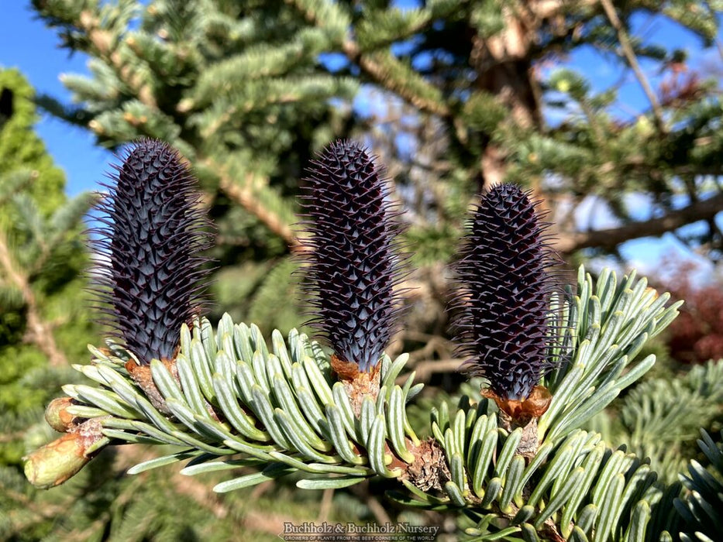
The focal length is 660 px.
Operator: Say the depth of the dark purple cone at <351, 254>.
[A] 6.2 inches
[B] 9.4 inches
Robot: A
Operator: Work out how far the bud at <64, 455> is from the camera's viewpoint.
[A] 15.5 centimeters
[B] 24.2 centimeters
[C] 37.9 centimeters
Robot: A
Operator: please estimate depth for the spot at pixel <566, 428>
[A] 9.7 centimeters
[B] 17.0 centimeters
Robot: B
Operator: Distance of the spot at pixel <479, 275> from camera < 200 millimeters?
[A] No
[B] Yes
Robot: B
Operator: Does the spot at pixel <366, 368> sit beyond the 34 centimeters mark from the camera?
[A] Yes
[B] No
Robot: B
